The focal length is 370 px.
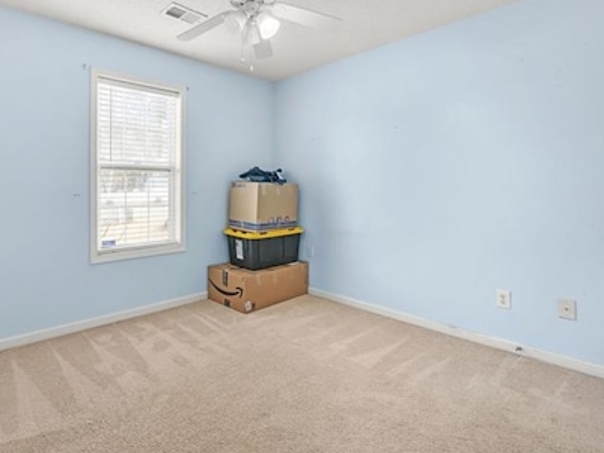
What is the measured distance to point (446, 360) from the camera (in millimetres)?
2773

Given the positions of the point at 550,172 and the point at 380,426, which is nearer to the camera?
the point at 380,426

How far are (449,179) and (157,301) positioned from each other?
2754mm

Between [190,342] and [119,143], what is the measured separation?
5.89 ft

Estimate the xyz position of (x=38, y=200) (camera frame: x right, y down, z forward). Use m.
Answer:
(-2.01, -0.19, 2.55)

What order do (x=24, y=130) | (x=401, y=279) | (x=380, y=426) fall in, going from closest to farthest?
(x=380, y=426)
(x=24, y=130)
(x=401, y=279)

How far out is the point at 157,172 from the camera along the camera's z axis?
3.36 metres

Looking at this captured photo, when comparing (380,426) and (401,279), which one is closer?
(380,426)

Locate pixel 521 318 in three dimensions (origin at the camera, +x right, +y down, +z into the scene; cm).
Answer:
(148, 61, 291)

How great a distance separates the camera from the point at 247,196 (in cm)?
373

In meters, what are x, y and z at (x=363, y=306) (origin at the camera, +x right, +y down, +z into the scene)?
(0.54, 0.73, 3.74)

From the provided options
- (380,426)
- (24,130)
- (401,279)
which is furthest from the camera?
(401,279)

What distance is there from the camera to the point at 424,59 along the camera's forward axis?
10.4ft

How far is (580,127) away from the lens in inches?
101

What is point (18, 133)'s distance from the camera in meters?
2.40

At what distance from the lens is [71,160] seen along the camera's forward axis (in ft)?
8.88

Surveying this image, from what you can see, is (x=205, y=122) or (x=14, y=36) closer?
(x=14, y=36)

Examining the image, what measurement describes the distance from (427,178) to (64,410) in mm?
2997

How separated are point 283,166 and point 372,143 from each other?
3.84 feet

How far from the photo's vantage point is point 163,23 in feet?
8.66

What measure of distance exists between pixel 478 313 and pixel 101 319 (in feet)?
9.76

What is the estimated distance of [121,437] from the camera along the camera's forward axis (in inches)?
68.5

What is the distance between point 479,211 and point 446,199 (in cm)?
26
